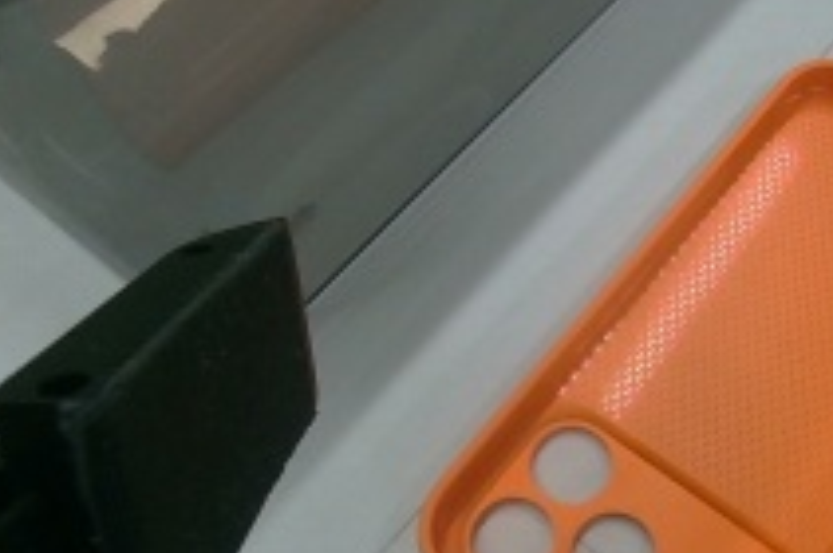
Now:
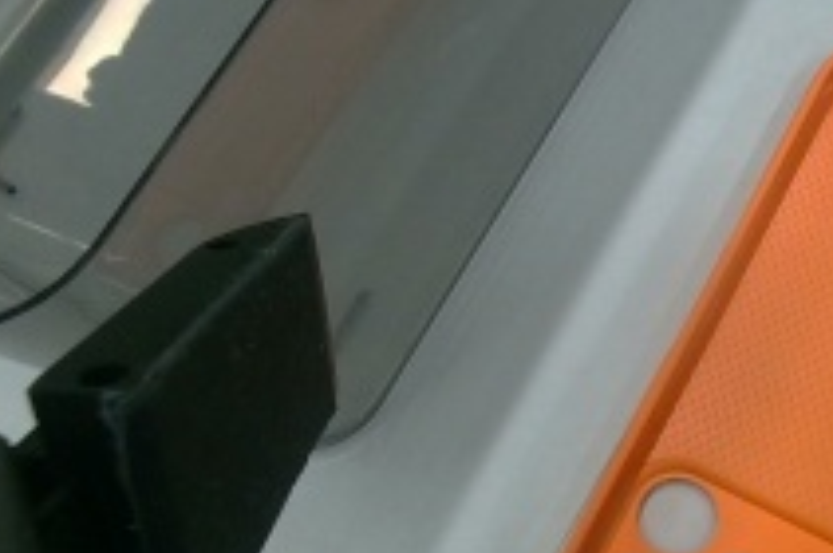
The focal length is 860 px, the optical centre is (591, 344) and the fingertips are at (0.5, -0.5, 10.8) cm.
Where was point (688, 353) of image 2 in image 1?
[607, 314]
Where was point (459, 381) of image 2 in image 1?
[383, 303]
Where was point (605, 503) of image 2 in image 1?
[497, 438]
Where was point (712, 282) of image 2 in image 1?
[644, 244]
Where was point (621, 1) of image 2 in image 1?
out of view
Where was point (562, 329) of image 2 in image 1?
[494, 272]
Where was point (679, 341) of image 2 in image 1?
[602, 293]
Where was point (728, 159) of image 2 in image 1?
[686, 147]
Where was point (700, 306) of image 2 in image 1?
[626, 273]
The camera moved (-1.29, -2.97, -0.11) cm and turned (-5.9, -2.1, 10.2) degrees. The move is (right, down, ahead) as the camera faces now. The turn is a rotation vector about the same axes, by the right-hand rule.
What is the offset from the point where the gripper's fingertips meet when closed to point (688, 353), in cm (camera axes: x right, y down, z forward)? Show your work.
In image 1: (607, 314)
Lens distortion: small
Without the rotation = (607, 314) rotated by (5.9, 2.1, -10.2) degrees = (625, 220)
Disparity in y = 220 - 353 = -133 px
Pixels from centre = 220 - 344 = -124 px
Depth = (focal length * move down - pixels from centre * move ahead) / disparity = (860 * (-2.97) - (-124) * (-0.11)) / (-133) = (-2554.2 - 13.64) / (-133) = -2567.84 / (-133) = 19.3 cm
Right of the camera = (x - centre x) * depth / focal length = (688 - 591) * 19.3 / 860 = 2.2 cm
Down from the camera = (y - centre y) * depth / focal length = (353 - 344) * 19.3 / 860 = 0.2 cm
Offset = (right, down, depth) - fingertips = (2.2, 0.2, 19.3) - (0.5, -0.5, 10.8) = (1.7, 0.7, 8.5) cm
Between the fingers? no
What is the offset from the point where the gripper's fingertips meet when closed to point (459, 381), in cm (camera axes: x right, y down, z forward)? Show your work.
In image 1: (383, 303)
Lens distortion: small
Without the rotation = (383, 303) rotated by (5.9, 2.1, -10.2) degrees = (403, 250)
Disparity in y = 250 - 381 = -131 px
Pixels from centre = 250 - 344 = -94 px
Depth = (focal length * move down - pixels from centre * move ahead) / disparity = (860 * (-2.97) - (-94) * (-0.11)) / (-131) = (-2554.2 - 10.34) / (-131) = -2564.54 / (-131) = 19.6 cm
Right of the camera = (x - centre x) * depth / focal length = (459 - 591) * 19.6 / 860 = -3.0 cm
Down from the camera = (y - centre y) * depth / focal length = (381 - 344) * 19.6 / 860 = 0.8 cm
Offset = (right, down, depth) - fingertips = (-3.0, 0.8, 19.6) - (0.5, -0.5, 10.8) = (-3.5, 1.3, 8.8) cm
Between the fingers? no
